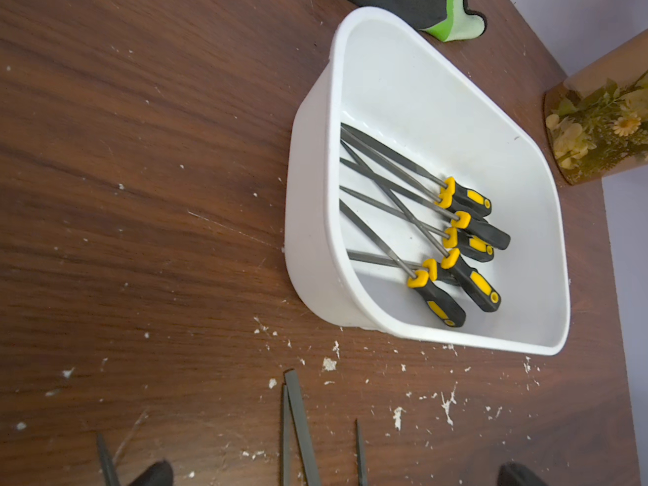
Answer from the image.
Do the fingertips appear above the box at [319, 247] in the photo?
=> no
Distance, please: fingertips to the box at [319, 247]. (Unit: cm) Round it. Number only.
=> 8
